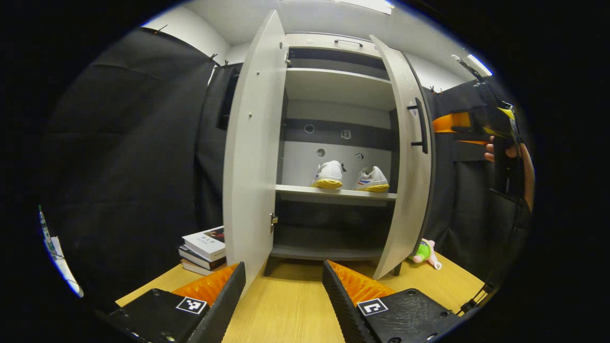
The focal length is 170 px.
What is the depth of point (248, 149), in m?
0.24
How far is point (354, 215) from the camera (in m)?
0.66
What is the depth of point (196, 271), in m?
0.44
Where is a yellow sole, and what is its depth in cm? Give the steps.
Pixel: (326, 183)
Edge pixels: (314, 182), (342, 185)
Apparent span = √((342 - 314)² + (185 - 182)²) = 28 px
Real span ≈ 7.0 cm
Distance from the camera = focal length · real span / apparent span = 170 · 7.0 / 28 = 42.5 cm
